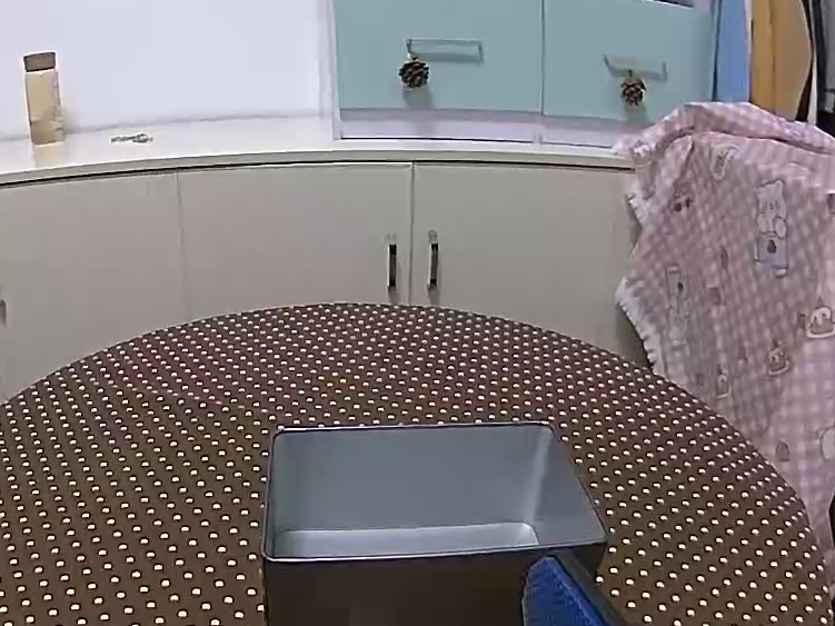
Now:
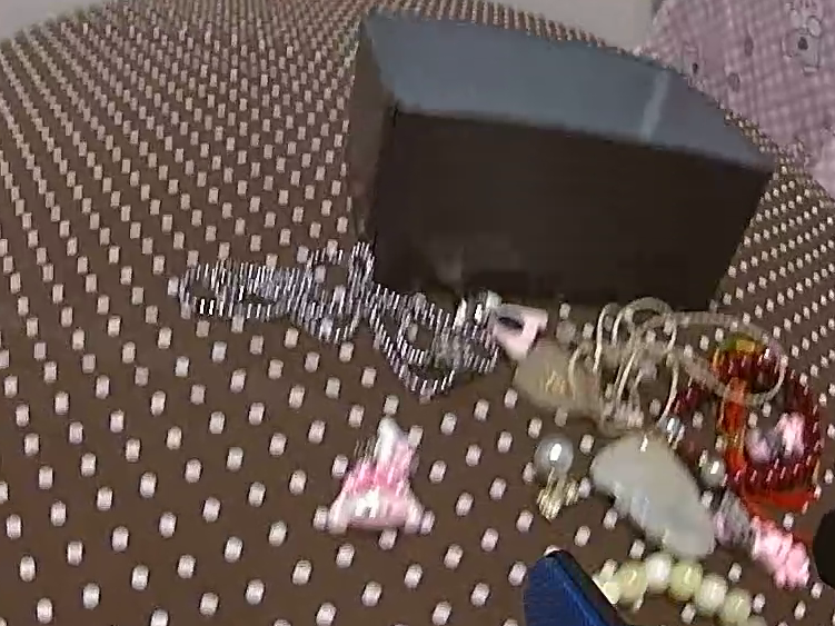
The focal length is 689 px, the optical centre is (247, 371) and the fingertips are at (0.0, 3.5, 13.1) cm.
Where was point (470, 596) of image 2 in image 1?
out of view
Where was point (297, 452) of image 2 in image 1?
out of view
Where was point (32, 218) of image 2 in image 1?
[30, 596]
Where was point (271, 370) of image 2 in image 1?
out of view
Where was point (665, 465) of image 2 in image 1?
out of view
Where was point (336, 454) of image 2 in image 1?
out of view
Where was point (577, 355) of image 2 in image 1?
out of view
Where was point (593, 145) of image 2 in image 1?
[447, 560]
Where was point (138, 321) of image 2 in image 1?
out of view
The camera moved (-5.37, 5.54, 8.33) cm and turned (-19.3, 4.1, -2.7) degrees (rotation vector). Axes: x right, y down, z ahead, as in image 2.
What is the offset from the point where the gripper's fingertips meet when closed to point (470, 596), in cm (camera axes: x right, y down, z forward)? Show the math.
Match in image 1: out of view, so can't triangulate
Depth by eye ≈ 14.9 cm
Right of the camera ≈ 5.2 cm
Down from the camera ≈ 5.3 cm
From the fingertips = (right, down, depth) - fingertips = (5.2, 5.3, 14.9) - (0.0, 3.5, 13.1) = (5.2, 1.8, 1.8) cm
Between the fingers? no
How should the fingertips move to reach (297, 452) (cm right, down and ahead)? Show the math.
Match in image 1: out of view, so can't triangulate
Depth by eye ≈ 17.6 cm
Right of the camera = (x - centre x) · depth / focal length = (297 - 247) · 17.6 / 689 = 1.3 cm
Down from the camera = (y - centre y) · depth / focal length = (452 - 371) · 17.6 / 689 = 2.1 cm
From the fingertips = (right, down, depth) - fingertips = (1.3, 2.1, 17.6) - (0.0, 3.5, 13.1) = (1.3, -1.4, 4.5) cm
Between the fingers? no
